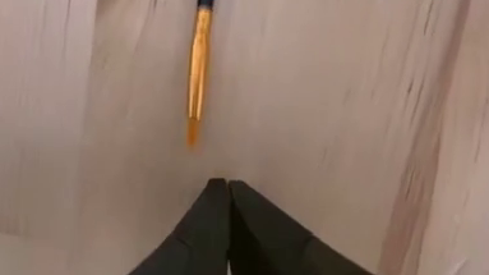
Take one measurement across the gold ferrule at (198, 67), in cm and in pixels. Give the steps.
Actual size ≈ 2.7 cm
Edge pixels: (194, 118), (203, 7)
Apparent size = sqrt((203 - 194)^2 + (118 - 7)^2) = 111 px
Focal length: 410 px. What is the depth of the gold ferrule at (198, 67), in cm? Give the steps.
Depth = focal length * actual size / apparent size = 410 * 2.7 / 111 = 10.0 cm
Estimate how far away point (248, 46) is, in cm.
10.1
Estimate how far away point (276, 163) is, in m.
0.11
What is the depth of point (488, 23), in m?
0.10
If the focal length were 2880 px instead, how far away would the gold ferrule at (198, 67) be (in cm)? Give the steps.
Depth = focal length * actual size / apparent size = 2880 * 2.7 / 111 = 70.1 cm
